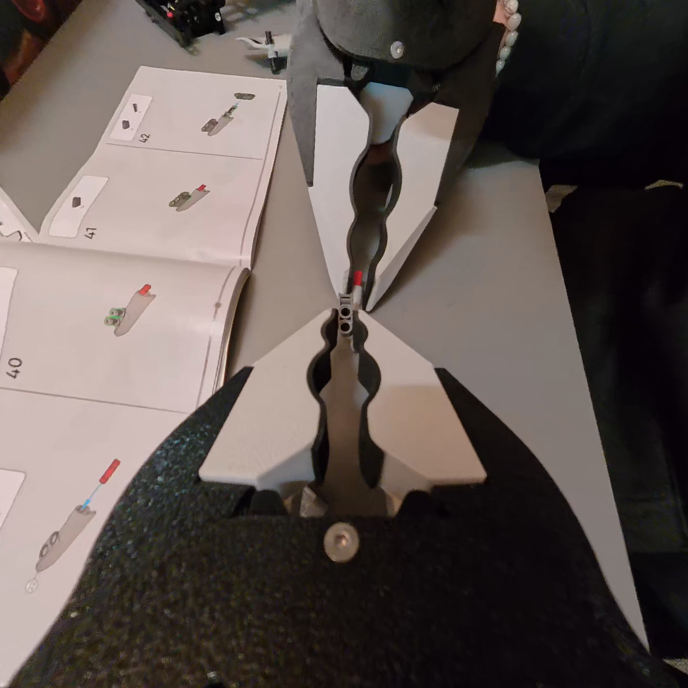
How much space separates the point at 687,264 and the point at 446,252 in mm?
142

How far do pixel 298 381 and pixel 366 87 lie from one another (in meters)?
0.149

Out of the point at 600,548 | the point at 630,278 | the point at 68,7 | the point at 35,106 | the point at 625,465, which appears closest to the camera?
the point at 600,548

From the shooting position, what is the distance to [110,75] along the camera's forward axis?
0.240 metres

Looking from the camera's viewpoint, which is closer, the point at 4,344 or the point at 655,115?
the point at 4,344

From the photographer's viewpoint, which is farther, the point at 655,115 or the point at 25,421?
the point at 655,115

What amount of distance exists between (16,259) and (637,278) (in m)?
0.372

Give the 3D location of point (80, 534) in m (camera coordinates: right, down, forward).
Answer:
(-0.115, 0.083, 0.126)

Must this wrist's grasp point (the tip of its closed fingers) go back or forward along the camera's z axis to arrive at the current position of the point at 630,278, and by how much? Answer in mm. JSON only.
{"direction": "forward", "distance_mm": 48}

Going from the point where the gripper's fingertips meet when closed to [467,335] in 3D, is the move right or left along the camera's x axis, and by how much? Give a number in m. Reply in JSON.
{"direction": "right", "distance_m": 0.075}

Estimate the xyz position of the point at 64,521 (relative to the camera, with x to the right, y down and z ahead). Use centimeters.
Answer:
(-12.3, 7.8, 12.7)

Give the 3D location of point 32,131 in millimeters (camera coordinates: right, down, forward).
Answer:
(-229, -156, 212)

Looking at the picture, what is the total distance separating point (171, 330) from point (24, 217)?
0.470 feet

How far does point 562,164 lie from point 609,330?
15.2 centimetres

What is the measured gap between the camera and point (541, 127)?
0.708 ft

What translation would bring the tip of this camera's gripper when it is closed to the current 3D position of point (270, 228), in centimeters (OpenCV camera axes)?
(-5.0, -6.3, 4.2)

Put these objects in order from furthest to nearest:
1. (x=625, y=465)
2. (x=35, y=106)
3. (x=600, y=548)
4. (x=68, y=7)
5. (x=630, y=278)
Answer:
(x=68, y=7) → (x=35, y=106) → (x=630, y=278) → (x=625, y=465) → (x=600, y=548)

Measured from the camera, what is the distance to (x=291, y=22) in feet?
0.938

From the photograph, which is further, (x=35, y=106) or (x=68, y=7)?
(x=68, y=7)

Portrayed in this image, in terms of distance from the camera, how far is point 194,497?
0.060 m

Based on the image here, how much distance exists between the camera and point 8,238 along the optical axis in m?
0.179

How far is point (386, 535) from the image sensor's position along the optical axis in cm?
5.1

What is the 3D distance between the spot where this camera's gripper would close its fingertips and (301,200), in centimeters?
10.7

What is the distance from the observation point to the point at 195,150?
8.44 inches

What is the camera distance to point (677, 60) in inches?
7.63

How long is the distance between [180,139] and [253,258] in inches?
4.85

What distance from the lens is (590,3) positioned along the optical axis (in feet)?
0.572
